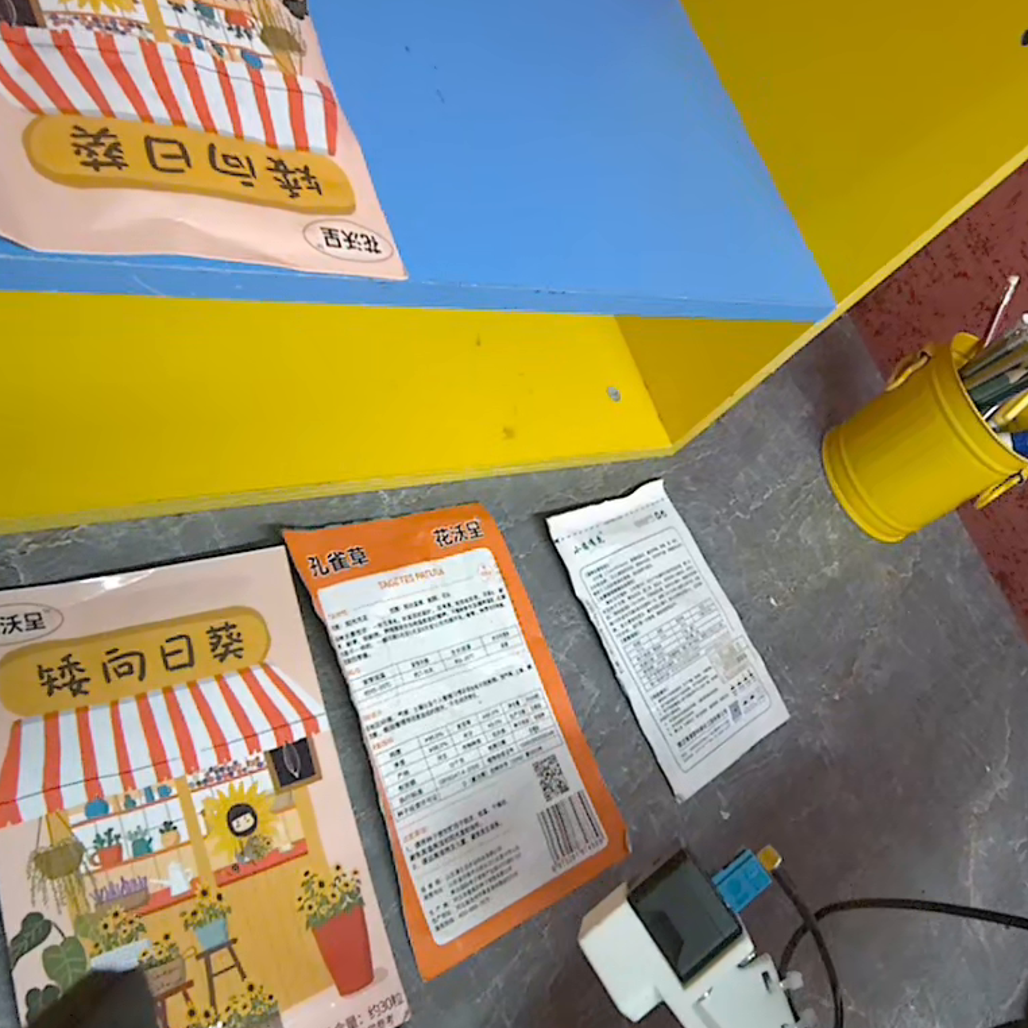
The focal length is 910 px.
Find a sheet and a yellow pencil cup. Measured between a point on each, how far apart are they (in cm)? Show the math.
Sheet: at (484, 771), depth ≈ 38.3 cm
Yellow pencil cup: at (916, 455), depth ≈ 60.2 cm
Gap in the image plane ≈ 29.2 cm
Depth gap = 60.2 - 38.3 = 21.9 cm
Total distance = sqrt(gap in the image plane^2 + depth gap^2) = sqrt(29.2^2 + 21.9^2) = 36.5 cm
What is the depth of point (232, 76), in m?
0.277
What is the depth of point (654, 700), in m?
0.458
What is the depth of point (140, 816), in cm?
30.5
